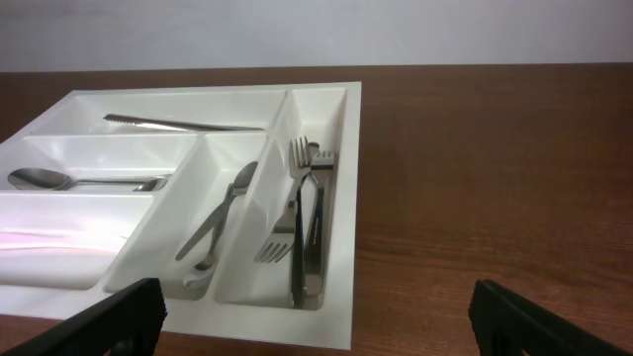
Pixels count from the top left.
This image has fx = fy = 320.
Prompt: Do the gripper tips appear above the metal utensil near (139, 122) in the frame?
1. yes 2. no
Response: 2.

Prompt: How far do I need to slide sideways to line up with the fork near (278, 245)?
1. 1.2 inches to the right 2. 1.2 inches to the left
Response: 2.

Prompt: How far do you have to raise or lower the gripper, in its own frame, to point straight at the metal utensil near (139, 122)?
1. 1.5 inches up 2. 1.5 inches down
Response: 2.

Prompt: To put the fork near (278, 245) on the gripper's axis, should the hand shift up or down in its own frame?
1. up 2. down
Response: 2.

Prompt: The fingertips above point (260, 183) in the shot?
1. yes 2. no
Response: 2.

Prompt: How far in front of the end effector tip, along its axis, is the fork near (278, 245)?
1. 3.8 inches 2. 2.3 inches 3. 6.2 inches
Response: 3.

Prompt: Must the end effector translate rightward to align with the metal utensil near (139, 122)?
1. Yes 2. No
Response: 2.

